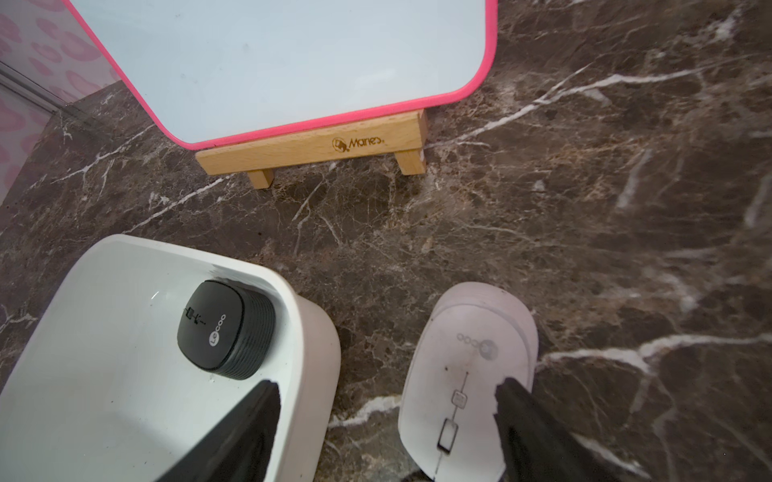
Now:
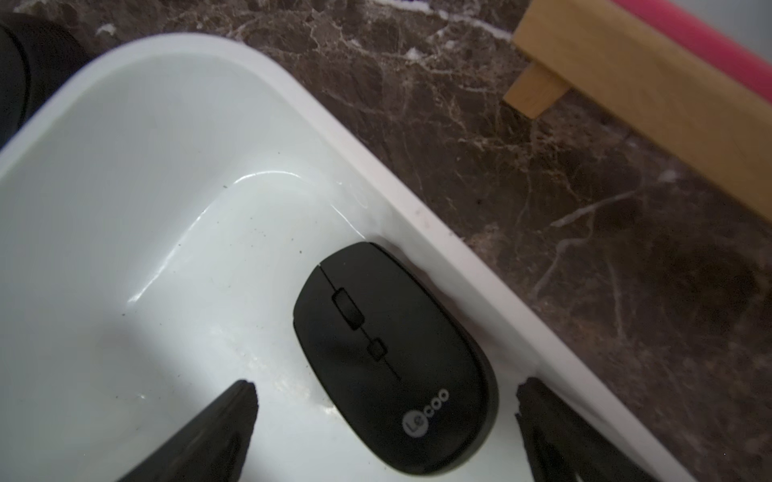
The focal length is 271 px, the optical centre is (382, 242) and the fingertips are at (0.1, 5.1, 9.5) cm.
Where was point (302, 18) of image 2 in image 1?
[176, 217]
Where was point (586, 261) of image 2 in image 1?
[312, 223]
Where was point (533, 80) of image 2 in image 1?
[256, 175]
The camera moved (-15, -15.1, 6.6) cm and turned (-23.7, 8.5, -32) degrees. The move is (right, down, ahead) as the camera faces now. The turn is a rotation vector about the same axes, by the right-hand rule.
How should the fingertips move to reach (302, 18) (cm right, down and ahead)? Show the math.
Same point in image 1: (176, 217)
Lens distortion: small
With the camera's turn undone = (176, 217) rotated by (23.7, -8.5, 32) degrees = (140, -96)
Parallax in x = 140 - 302 = -162 px
Pixels from centre = 140 - 382 = -242 px
Depth = (focal length × move right - pixels from centre × move ahead) / parallax = (271 × (-15) - (-242) × 6.6) / (-162) = (-4065 - (-1597.2)) / (-162) = -2467.8 / (-162) = 15.2 cm
Right of the camera ≈ -4.5 cm
Down from the camera ≈ -11.7 cm
Offset = (right, down, depth) - fingertips = (-4.5, -11.7, 15.2) - (0.1, 5.1, 9.5) = (-4.6, -16.8, 5.7) cm
Would closing now pinch that exact spot? no
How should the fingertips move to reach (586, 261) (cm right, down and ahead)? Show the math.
Same point in image 1: (312, 223)
Lens distortion: small
With the camera's turn undone = (312, 223) rotated by (23.7, -8.5, 32) degrees = (314, 44)
Parallax in x = 314 - 586 = -272 px
Pixels from centre = 314 - 382 = -68 px
Depth = (focal length × move right - pixels from centre × move ahead) / parallax = (271 × (-15) - (-68) × 6.6) / (-272) = (-4065 - (-448.8)) / (-272) = -3616.2 / (-272) = 13.3 cm
Right of the camera = (x - centre x) × depth / focal length = (586 - 382) × 13.3 / 271 = 10.0 cm
Down from the camera = (y - centre y) × depth / focal length = (261 - 242) × 13.3 / 271 = 0.9 cm
Offset = (right, down, depth) - fingertips = (10.0, 0.9, 13.3) - (0.1, 5.1, 9.5) = (9.9, -4.2, 3.8) cm
Would closing now pinch that exact spot? no
